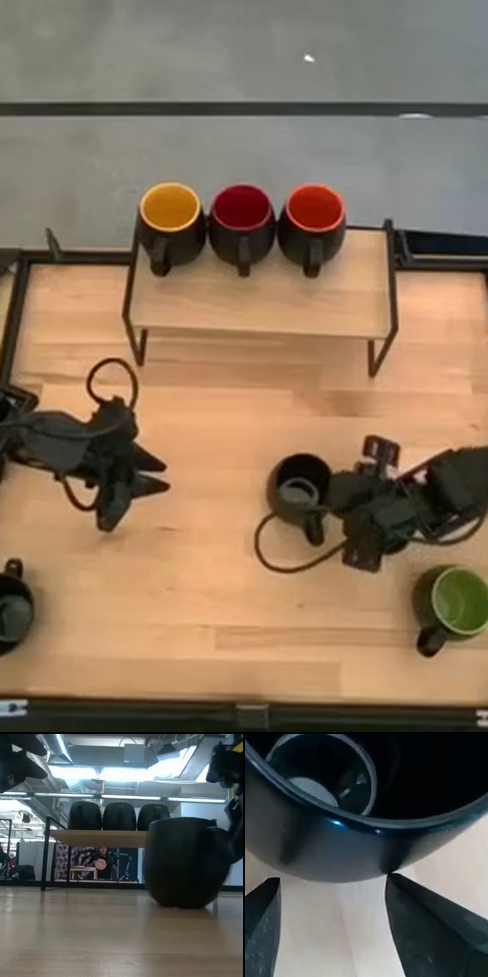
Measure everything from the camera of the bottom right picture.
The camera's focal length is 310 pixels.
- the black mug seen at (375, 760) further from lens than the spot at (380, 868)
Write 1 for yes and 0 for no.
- 1
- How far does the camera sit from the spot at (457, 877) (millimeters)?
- Approximately 192mm.
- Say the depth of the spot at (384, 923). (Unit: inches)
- It's about 6.9in away.
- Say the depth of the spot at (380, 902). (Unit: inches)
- It's 6.9in away.
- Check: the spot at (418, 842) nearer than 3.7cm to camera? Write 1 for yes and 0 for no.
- 0
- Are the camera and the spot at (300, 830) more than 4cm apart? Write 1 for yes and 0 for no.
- 1
